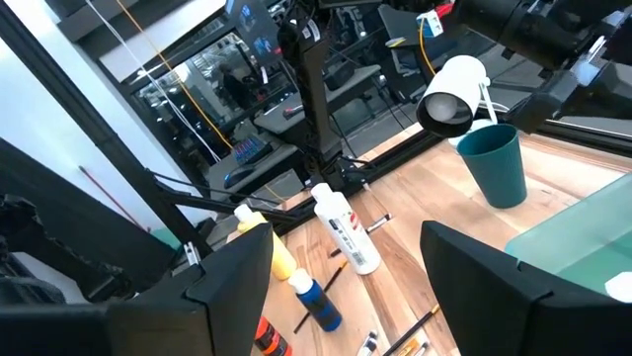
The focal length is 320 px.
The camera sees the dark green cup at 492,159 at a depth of 42.9cm.
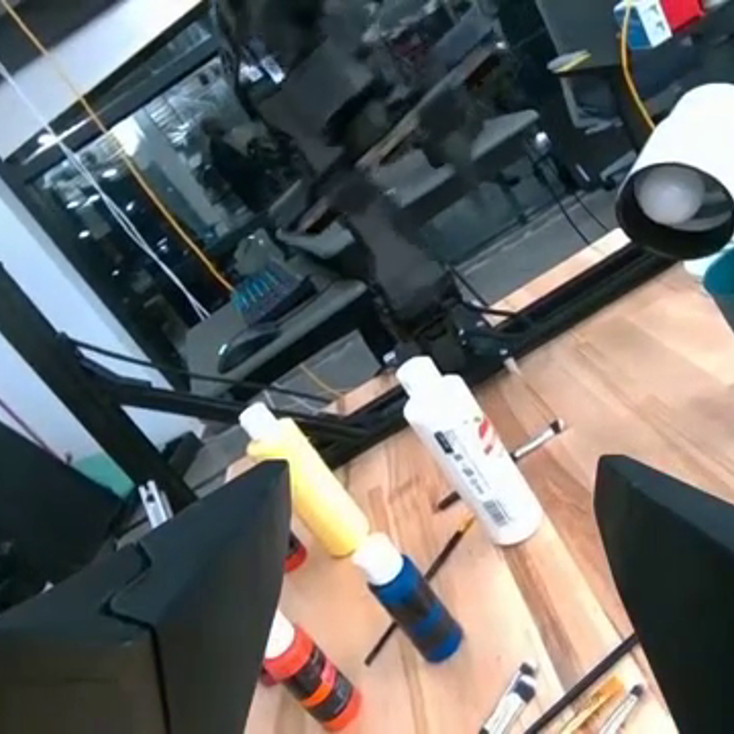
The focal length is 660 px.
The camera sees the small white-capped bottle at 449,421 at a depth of 46.5cm.
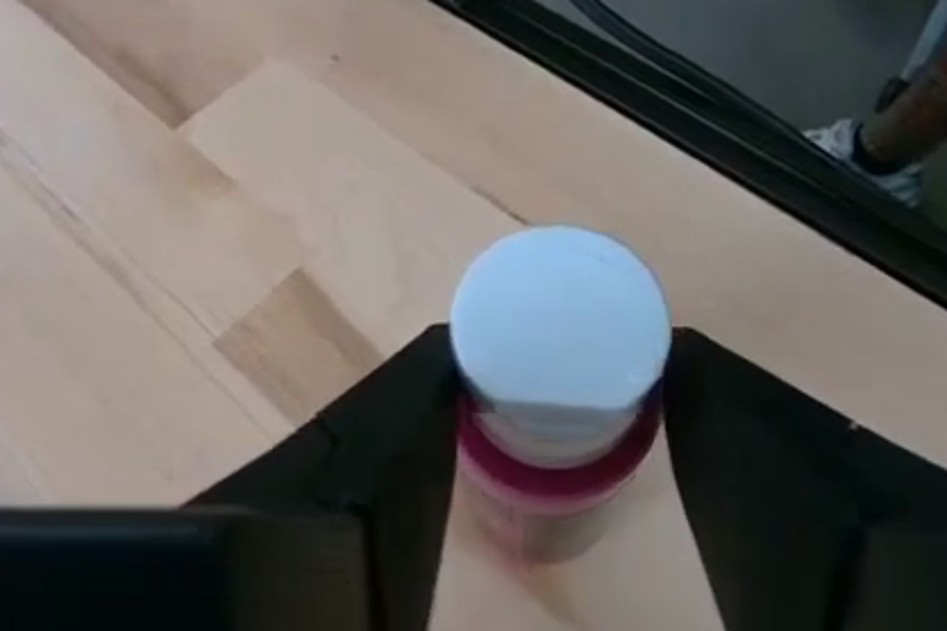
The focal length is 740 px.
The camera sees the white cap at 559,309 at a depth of 9.2cm.
